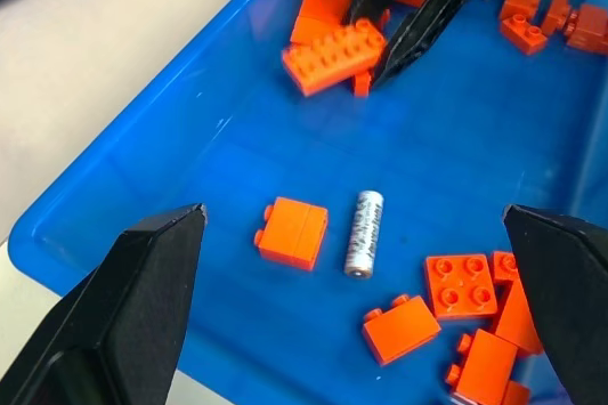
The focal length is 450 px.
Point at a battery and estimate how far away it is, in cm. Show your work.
Position in the image: (362, 233)
Endpoints: (357, 276), (371, 190)
Apparent span = √((371 - 357)² + (276 - 190)²) = 87 px
Physical span ≈ 4.6 cm
Depth = focal length · physical span / apparent span = 450 · 4.6 / 87 = 23.8 cm
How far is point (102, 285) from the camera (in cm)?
6.7
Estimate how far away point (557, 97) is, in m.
0.283
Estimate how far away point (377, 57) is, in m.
0.264
